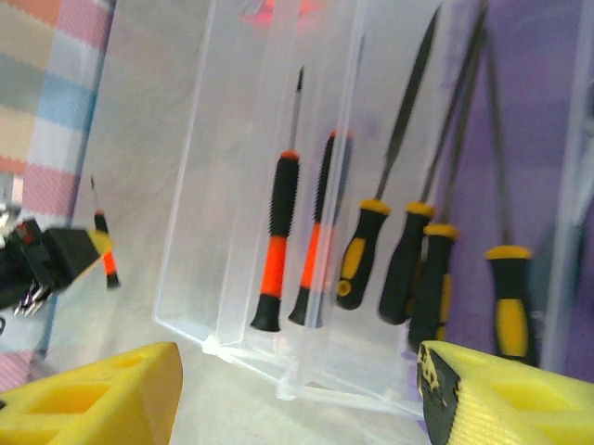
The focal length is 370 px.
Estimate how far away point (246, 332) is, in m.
0.208
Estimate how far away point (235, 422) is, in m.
0.345
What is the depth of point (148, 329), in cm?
46.0
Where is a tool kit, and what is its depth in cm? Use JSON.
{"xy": [386, 181], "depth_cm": 20.2}
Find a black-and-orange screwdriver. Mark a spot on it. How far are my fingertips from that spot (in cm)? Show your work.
Where the fingertips would meet: at (298, 361), depth ~ 9.3 cm
Black-and-orange screwdriver: at (264, 320), depth ~ 18.5 cm
Forward = object depth - fingertip depth = 18.5 - 9.3 = 9.2 cm
Right of the fingertips ~ -1.6 cm
Down from the fingertips ~ 1.4 cm
Straight-line distance = sqrt(forward**2 + right**2 + down**2) = sqrt(9.2**2 + (-1.6)**2 + 1.4**2) = 9.4 cm
